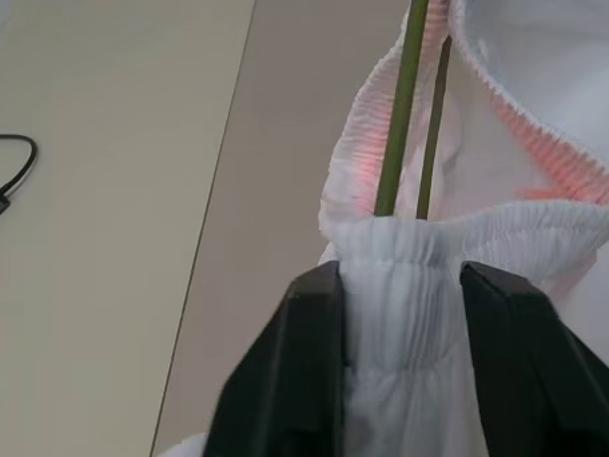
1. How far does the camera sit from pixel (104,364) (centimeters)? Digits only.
31.8
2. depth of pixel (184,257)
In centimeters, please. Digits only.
34.4
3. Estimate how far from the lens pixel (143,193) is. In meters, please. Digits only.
0.404
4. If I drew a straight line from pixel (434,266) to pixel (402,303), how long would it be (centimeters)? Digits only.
1.0
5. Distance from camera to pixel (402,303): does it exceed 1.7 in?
Yes.
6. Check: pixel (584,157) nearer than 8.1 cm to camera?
No.
